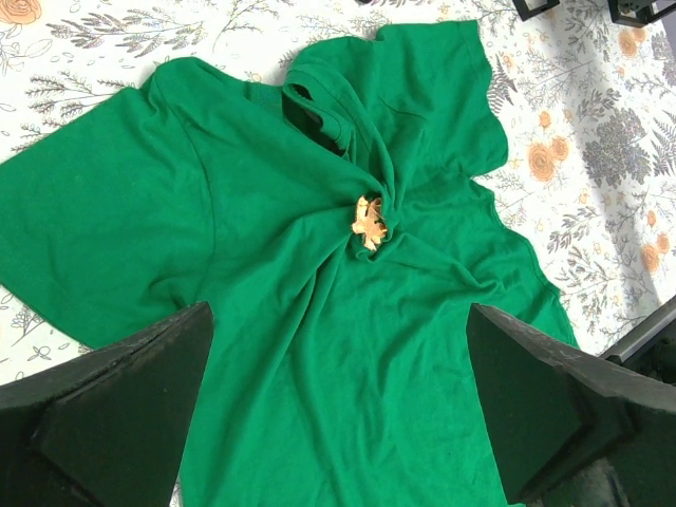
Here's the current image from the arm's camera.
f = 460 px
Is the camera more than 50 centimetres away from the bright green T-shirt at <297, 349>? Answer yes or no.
No
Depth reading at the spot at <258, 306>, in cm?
Looks like 34.0 centimetres.
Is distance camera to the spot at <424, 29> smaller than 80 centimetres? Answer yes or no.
Yes
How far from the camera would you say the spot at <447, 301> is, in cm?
41.1 centimetres or so.
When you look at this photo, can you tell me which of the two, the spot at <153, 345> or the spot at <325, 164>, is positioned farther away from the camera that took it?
The spot at <325, 164> is the farther one.
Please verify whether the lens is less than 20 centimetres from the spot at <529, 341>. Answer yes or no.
Yes
